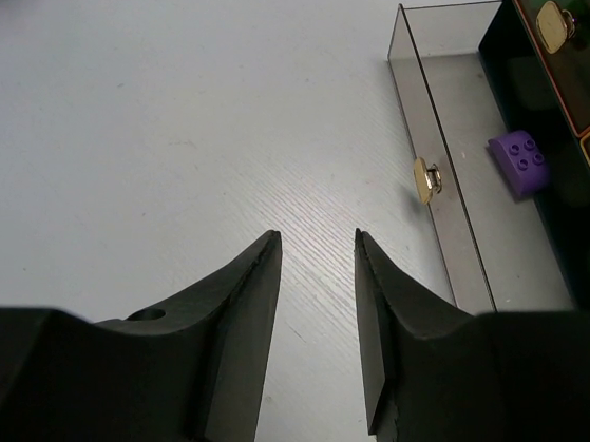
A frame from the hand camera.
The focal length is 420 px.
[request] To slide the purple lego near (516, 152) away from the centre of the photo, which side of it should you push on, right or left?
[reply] left
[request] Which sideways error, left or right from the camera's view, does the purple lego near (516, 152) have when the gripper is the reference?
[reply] right
